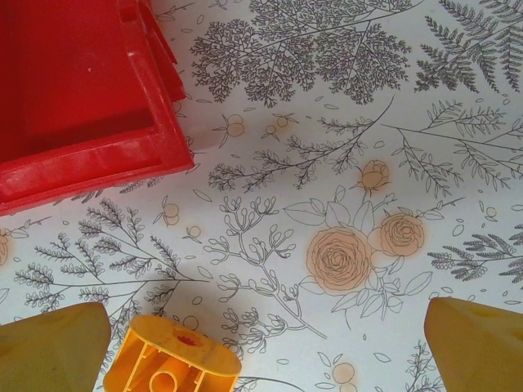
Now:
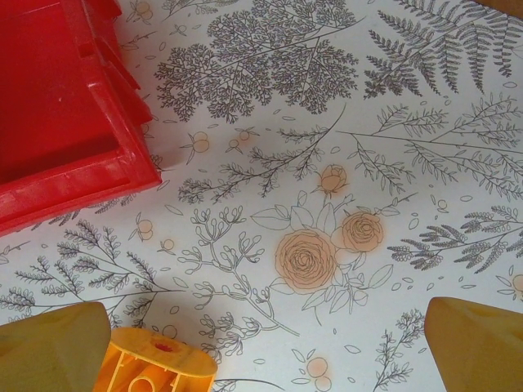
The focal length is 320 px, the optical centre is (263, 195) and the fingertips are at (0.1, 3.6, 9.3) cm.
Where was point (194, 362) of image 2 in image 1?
[218, 359]
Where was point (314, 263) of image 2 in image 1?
[348, 263]
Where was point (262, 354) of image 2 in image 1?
[286, 354]
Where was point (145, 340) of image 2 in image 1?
[166, 330]
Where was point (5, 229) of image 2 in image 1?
[26, 204]
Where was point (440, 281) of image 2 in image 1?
[482, 294]
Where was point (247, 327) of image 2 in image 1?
[272, 324]
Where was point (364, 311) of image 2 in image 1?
[397, 318]
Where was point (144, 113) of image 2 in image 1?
[179, 90]
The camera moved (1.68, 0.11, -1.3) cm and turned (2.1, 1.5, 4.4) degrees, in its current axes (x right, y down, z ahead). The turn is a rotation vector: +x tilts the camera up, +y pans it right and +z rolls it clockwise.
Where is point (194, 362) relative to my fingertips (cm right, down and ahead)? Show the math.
Same point in image 1: (218, 359)
Lens distortion: small
Without the rotation = (218, 359) rotated by (-2.1, -1.5, -4.4) degrees = (222, 378)
Disparity in x = 222 − 194 = 28 px
Pixels from centre = 222 − 263 = -41 px
Depth = (focal length × move right − pixels from centre × move ahead) ÷ disparity = (320 × 1.68 − (-41) × (-1.3)) ÷ 28 = (537.6 − 53.3) ÷ 28 = 484.3 ÷ 28 = 17.3 cm
Right of the camera = (x − centre x) × depth ÷ focal length = (194 − 263) × 17.3 ÷ 320 = -3.7 cm
Down from the camera = (y − centre y) × depth ÷ focal length = (362 − 195) × 17.3 ÷ 320 = 9.0 cm
Offset = (right, down, depth) − fingertips = (-3.7, 9.0, 17.3) − (0.1, 3.6, 9.3) = (-3.8, 5.4, 8.0) cm
Would closing now pinch that exact spot? no
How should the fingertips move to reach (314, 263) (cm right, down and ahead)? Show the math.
Same point in image 1: (348, 263)
Lens distortion: small
Without the rotation = (348, 263) rotated by (-2.1, -1.5, -4.4) degrees = (345, 268)
Disparity in x = 345 − 314 = 31 px
Pixels from centre = 345 − 263 = 82 px
Depth = (focal length × move right − pixels from centre × move ahead) ÷ disparity = (320 × 1.68 − 82 × (-1.3)) ÷ 31 = (537.6 − (-106.6)) ÷ 31 = 644.2 ÷ 31 = 20.8 cm
Right of the camera = (x − centre x) × depth ÷ focal length = (314 − 263) × 20.8 ÷ 320 = 3.3 cm
Down from the camera = (y − centre y) × depth ÷ focal length = (263 − 195) × 20.8 ÷ 320 = 4.4 cm
Offset = (right, down, depth) − fingertips = (3.3, 4.4, 20.8) − (0.1, 3.6, 9.3) = (3.2, 0.8, 11.5) cm
Would closing now pinch that exact spot? no
